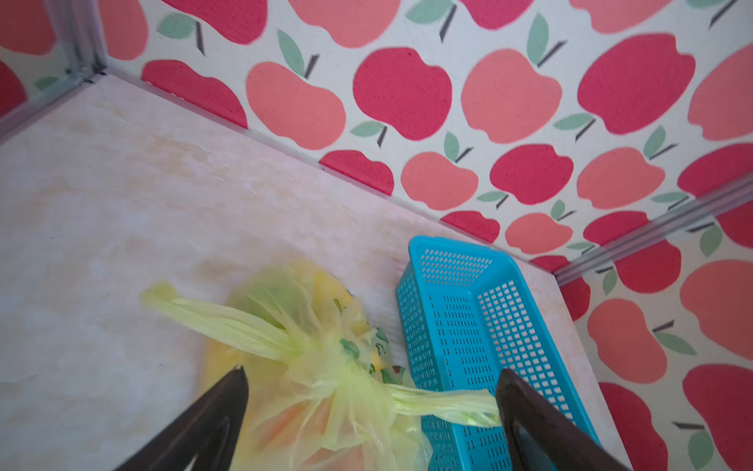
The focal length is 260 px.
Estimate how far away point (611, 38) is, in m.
0.41
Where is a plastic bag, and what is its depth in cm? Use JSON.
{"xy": [333, 414], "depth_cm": 20.5}
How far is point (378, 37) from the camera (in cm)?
41.6
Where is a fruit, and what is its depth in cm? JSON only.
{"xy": [171, 75], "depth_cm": 46.9}
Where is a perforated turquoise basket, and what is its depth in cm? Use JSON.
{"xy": [474, 327], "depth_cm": 51.8}
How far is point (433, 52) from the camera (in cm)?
42.9
